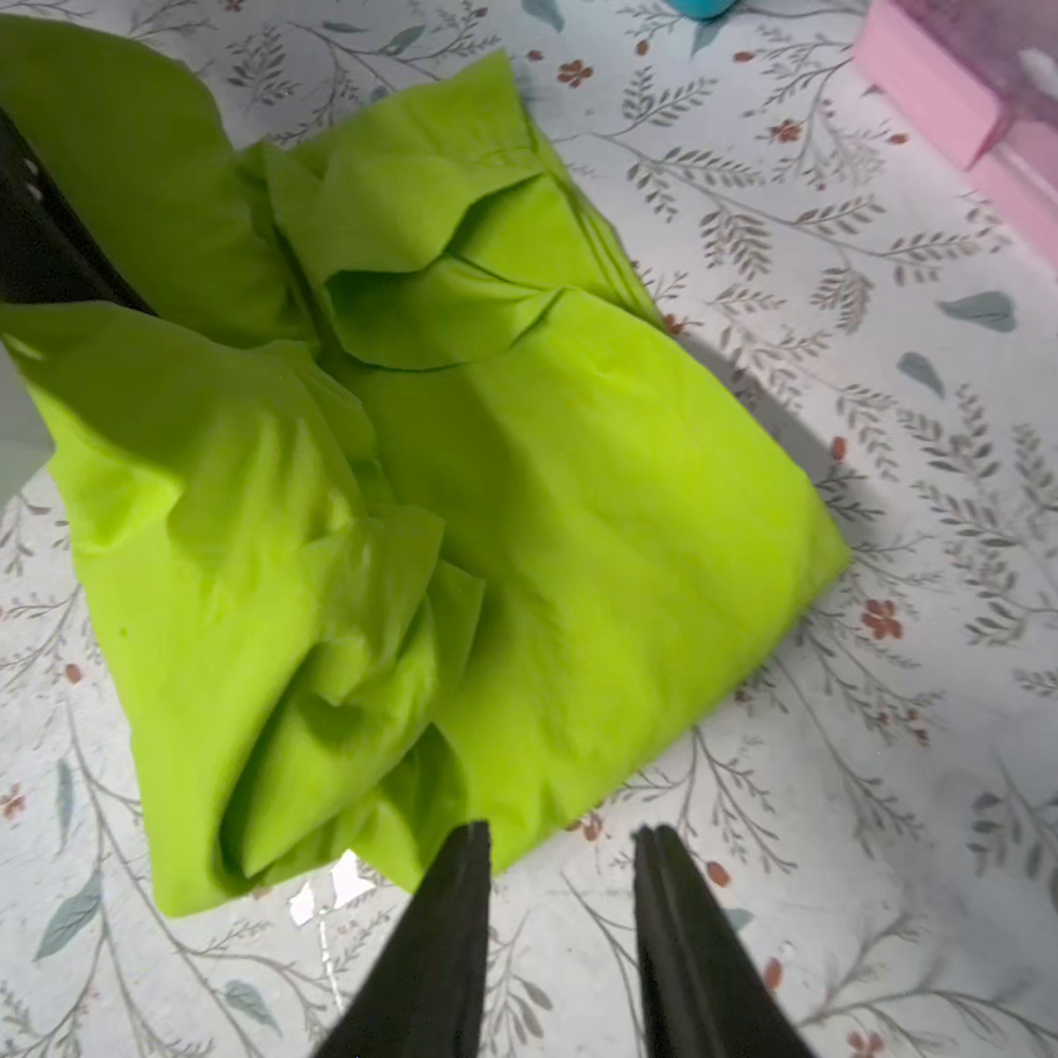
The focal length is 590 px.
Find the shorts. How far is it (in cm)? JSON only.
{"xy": [525, 504], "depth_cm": 23.2}
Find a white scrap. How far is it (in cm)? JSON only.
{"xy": [344, 884], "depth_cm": 21.1}
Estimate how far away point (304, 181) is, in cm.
26.9
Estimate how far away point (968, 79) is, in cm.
25.6
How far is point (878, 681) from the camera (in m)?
0.219
